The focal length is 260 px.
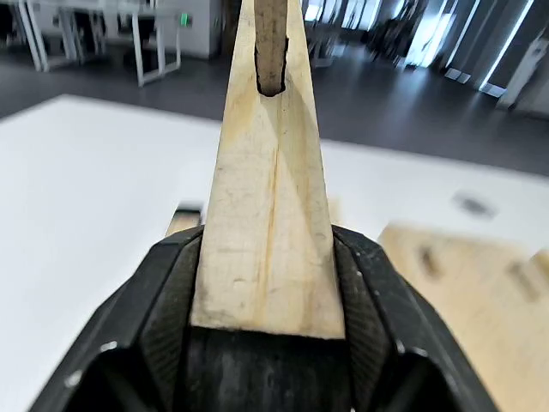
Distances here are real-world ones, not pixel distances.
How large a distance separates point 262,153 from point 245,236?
3.3 centimetres

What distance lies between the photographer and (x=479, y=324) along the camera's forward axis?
0.598 feet

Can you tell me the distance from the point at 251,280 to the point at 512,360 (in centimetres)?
19.5

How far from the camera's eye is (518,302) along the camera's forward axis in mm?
205

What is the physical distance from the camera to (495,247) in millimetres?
259

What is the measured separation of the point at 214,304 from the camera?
0.069m

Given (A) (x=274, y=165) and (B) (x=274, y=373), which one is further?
(A) (x=274, y=165)

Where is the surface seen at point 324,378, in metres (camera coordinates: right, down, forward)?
(0.012, 0.039, 0.065)

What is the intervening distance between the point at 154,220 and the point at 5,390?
0.163m

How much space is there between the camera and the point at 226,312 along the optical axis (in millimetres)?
69

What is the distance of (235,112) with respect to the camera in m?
0.103

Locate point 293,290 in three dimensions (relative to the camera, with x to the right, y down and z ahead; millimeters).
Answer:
(5, 20, 72)

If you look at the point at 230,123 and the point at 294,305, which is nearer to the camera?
the point at 294,305

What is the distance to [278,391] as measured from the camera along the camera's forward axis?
63mm

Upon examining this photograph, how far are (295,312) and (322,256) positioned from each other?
0.018 metres

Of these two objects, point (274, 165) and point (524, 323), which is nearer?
point (274, 165)

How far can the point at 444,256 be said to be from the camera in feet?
0.781
